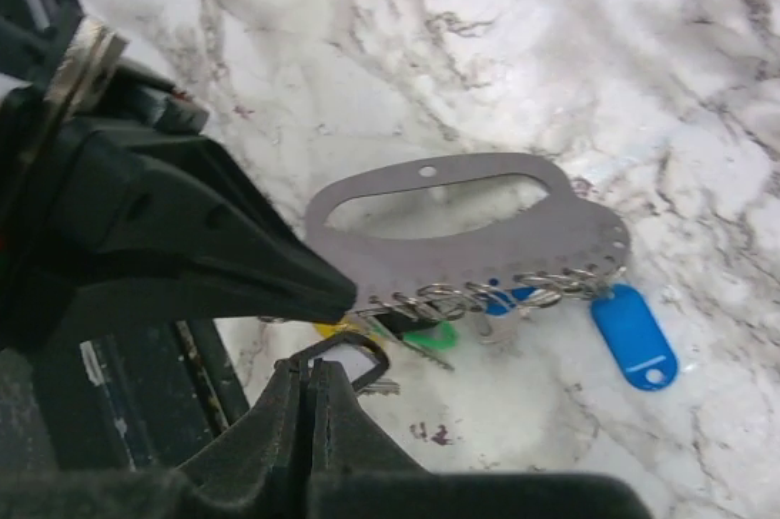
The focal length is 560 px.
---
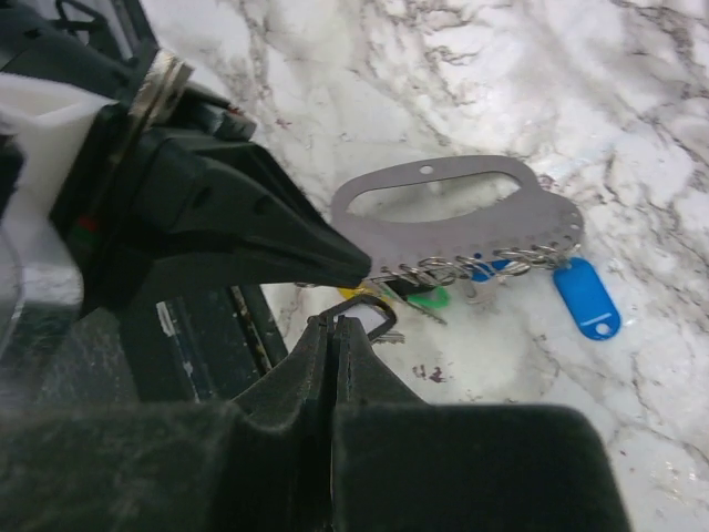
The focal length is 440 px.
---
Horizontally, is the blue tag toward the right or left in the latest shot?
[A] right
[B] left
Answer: A
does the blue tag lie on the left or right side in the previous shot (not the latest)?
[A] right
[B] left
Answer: A
